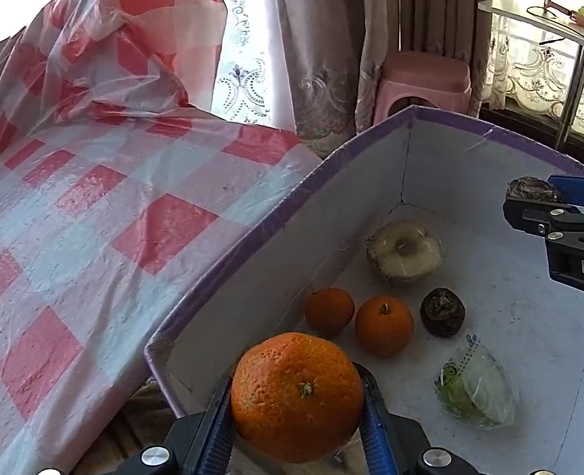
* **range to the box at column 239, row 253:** 20.3 centimeters
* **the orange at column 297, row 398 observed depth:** 9.1 centimeters
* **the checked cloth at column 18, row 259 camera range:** 23.2 centimeters
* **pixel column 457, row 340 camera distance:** 26.5 centimeters
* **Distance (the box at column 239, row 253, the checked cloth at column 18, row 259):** 18.9 centimeters
